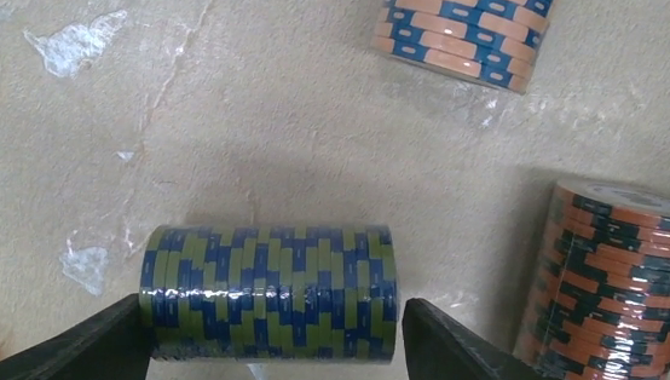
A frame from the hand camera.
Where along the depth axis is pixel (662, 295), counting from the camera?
Looks like 131 millimeters.

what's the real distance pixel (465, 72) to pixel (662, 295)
Estimated: 75 millimeters.

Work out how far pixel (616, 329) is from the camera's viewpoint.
Pixel (616, 329) sits about 135 millimeters away.

